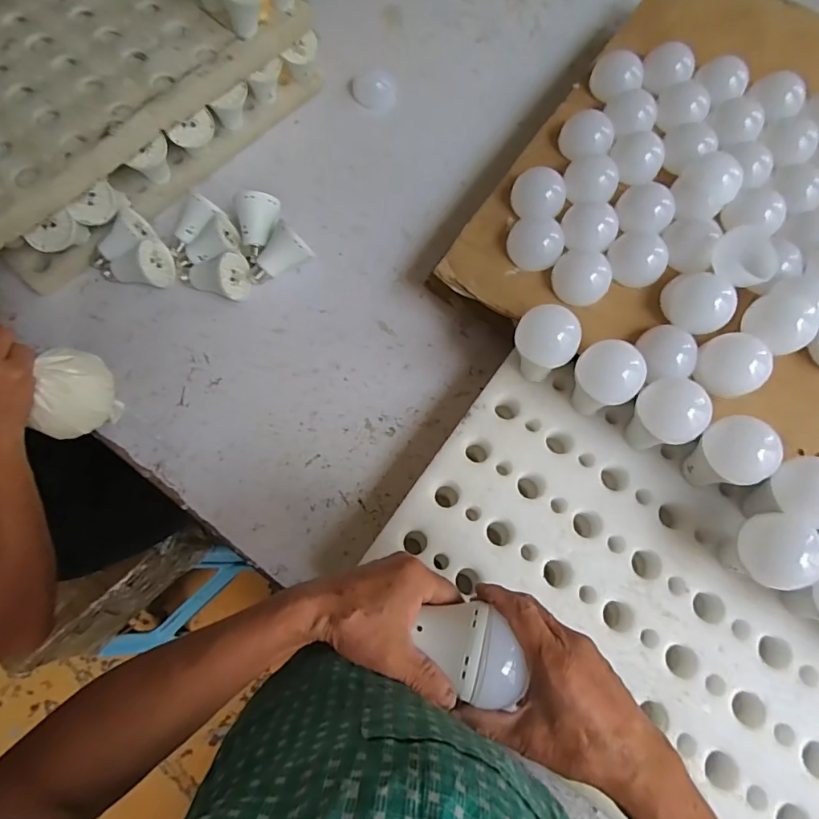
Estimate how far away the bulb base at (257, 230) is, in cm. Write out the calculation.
Endpoints: (239, 192), (254, 261)
Physical size ≈ 9.8 cm
Size in the image = sqrt((254 - 239)^2 + (261 - 192)^2) = 71 px
Focal length ≈ 490 px
Distance = focal length * physical size / size in the image = 490 * 9.8 / 71 = 67.6 cm
